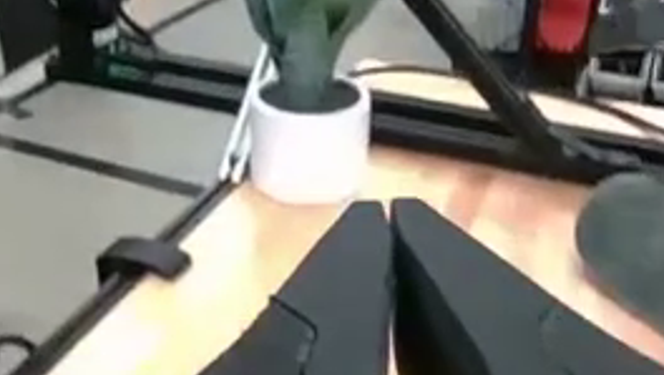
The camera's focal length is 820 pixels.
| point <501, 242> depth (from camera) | 598 mm |
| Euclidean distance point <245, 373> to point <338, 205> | 571 mm |
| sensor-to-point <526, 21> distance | 2748 mm |
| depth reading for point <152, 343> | 490 mm |
